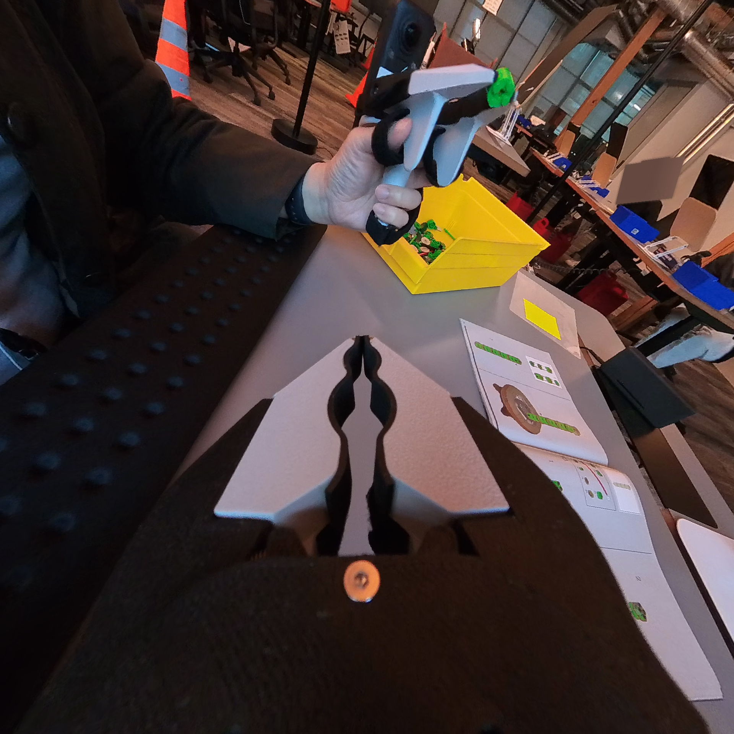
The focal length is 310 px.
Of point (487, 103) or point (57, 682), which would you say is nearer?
point (57, 682)

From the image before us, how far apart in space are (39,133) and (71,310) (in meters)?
0.159

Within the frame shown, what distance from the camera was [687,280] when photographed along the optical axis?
1765mm

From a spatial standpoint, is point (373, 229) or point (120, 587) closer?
point (120, 587)

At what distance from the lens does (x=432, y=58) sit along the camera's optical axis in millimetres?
2205

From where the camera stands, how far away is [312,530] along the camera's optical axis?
0.072 m

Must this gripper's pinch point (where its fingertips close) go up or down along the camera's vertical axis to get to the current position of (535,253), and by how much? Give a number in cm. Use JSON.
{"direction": "up", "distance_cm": 18.4}

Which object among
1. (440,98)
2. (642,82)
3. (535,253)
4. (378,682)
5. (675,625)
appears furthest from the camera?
(642,82)

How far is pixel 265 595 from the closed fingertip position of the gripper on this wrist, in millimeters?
116

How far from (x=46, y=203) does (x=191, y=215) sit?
0.502 feet

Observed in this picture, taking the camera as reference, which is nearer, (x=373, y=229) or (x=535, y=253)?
(x=373, y=229)

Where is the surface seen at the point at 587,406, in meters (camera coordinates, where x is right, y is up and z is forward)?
(0.325, -0.058, 0.454)

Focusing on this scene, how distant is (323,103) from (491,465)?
4792mm

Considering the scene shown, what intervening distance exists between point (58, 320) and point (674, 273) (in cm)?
270.2

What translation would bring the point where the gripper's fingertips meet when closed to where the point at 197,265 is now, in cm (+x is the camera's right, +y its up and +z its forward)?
(-14.8, 7.6, 11.8)

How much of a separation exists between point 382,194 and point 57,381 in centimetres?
27.8

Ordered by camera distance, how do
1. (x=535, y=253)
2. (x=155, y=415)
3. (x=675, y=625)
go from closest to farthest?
1. (x=155, y=415)
2. (x=675, y=625)
3. (x=535, y=253)

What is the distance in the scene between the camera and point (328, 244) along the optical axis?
428 millimetres

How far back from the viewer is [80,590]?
0.434ft

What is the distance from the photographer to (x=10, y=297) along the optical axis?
0.233m

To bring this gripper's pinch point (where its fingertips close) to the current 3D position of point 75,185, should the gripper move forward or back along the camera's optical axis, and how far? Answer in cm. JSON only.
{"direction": "forward", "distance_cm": 7.3}

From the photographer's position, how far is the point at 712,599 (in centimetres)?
30.9

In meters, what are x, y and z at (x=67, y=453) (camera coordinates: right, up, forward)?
(-0.151, -0.043, 0.155)

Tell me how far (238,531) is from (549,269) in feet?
13.330

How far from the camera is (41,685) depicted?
0.119 m

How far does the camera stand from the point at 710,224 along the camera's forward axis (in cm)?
174.3

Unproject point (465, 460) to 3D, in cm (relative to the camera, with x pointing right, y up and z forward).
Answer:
(2.4, -2.3, 7.6)
